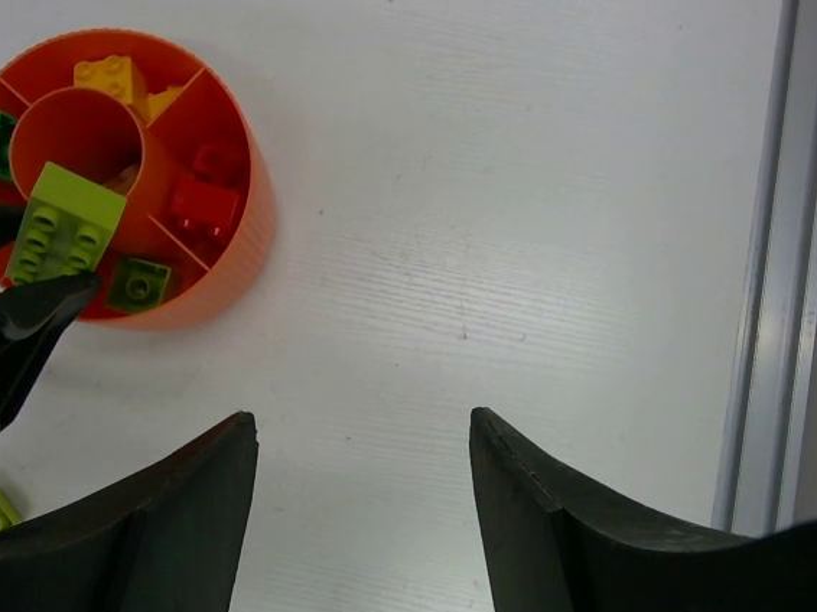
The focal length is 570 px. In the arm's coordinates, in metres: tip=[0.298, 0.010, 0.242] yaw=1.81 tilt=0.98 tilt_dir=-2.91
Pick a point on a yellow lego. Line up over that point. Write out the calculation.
Yellow lego: pixel (114, 77)
Where the gripper would land: (373, 416)
Offset right in the picture ≈ -0.132 m
Offset up in the picture ≈ 0.179 m
Picture right, in the arm's axes = (cos(yaw), sin(yaw)) = (cos(1.81), sin(1.81)) = (-0.237, 0.972)
Picture up, in the arm's axes = (-sin(yaw), cos(yaw)) = (-0.972, -0.237)
Move = offset right * picture right + offset up * picture up = -0.132 * (-0.237, 0.972) + 0.179 * (-0.972, -0.237) = (-0.143, -0.171) m
New position = tip + move = (0.298, 0.010) + (-0.143, -0.171) = (0.155, -0.161) m
Length of the move = sqrt((-0.143)^2 + (-0.171)^2) = 0.223 m
Lined up already (within 0.02 m)? 0.223 >= 0.02, so no
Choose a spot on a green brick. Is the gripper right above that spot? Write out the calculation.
Green brick: pixel (72, 215)
Where the gripper would land: (373, 416)
Offset right in the picture ≈ -0.117 m
Offset up in the picture ≈ 0.082 m
Picture right, in the arm's axes = (cos(yaw), sin(yaw)) = (cos(1.81), sin(1.81)) = (-0.237, 0.972)
Picture up, in the arm's axes = (-sin(yaw), cos(yaw)) = (-0.972, -0.237)
Move = offset right * picture right + offset up * picture up = -0.117 * (-0.237, 0.972) + 0.082 * (-0.972, -0.237) = (-0.052, -0.133) m
New position = tip + move = (0.298, 0.010) + (-0.052, -0.133) = (0.246, -0.123) m
Length of the move = sqrt((-0.052)^2 + (-0.133)^2) = 0.143 m
Lined up (within 0.02 m)? 0.143 >= 0.02, so no
